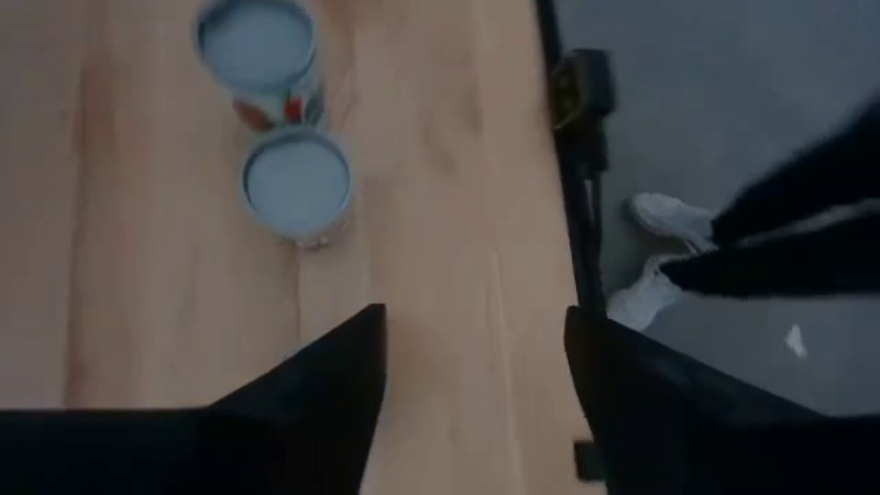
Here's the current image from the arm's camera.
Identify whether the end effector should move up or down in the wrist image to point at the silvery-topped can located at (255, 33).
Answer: up
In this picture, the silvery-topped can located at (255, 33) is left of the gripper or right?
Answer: left
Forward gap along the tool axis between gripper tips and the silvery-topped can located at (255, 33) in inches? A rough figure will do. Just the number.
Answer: 7
